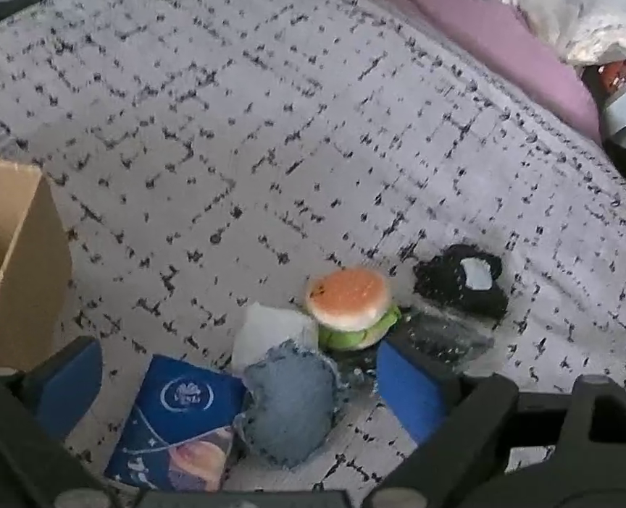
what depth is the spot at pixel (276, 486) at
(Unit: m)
Its depth is about 0.251 meters.
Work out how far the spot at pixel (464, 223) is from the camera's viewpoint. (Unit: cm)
It's 39.3 centimeters away.
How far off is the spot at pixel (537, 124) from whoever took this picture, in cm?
It's about 49.0 centimeters away.
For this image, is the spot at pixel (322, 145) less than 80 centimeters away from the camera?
Yes.
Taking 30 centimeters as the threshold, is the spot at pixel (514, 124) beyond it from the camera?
Yes.
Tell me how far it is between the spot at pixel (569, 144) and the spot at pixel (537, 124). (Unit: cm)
The distance is about 3.8 centimeters.
